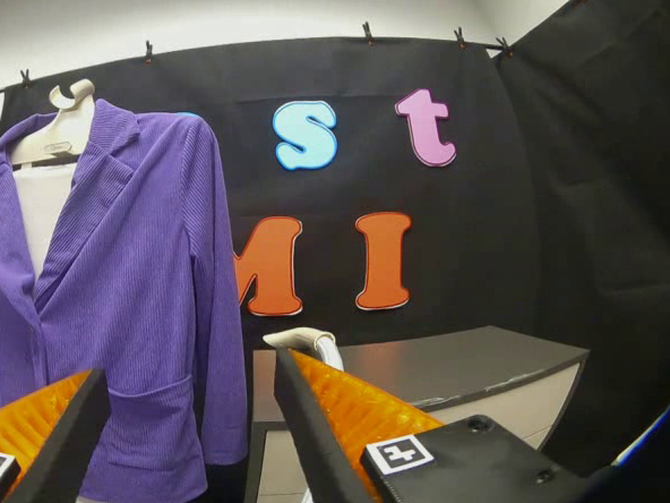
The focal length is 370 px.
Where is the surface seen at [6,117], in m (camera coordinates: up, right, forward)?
(0.632, -1.279, 0.960)

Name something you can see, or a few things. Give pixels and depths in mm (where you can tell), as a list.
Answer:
- pale hanger (60, 127)
- white dress form (45, 212): 360 mm
- purple jacket (113, 274): 362 mm
- dark-topped counter (458, 365): 574 mm

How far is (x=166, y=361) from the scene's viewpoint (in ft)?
1.18

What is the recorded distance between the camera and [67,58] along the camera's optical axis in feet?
3.44

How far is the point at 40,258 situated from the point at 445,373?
61.2 centimetres

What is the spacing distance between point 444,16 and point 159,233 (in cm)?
216.1

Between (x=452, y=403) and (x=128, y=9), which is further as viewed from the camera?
(x=128, y=9)

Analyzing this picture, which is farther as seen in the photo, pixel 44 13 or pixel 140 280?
pixel 44 13

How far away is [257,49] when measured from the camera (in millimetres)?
1074

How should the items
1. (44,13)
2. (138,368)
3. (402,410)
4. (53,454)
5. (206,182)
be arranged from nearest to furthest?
(53,454)
(402,410)
(138,368)
(206,182)
(44,13)

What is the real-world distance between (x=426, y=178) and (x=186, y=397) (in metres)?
0.98

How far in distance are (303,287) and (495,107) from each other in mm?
979

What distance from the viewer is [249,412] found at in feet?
1.47

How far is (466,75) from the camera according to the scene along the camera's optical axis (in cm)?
116.2

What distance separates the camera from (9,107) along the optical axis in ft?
3.16

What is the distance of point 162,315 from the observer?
0.36 metres

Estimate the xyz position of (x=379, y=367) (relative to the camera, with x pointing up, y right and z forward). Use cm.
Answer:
(-21.6, 8.7, 59.2)

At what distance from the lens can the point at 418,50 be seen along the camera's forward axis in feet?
3.78
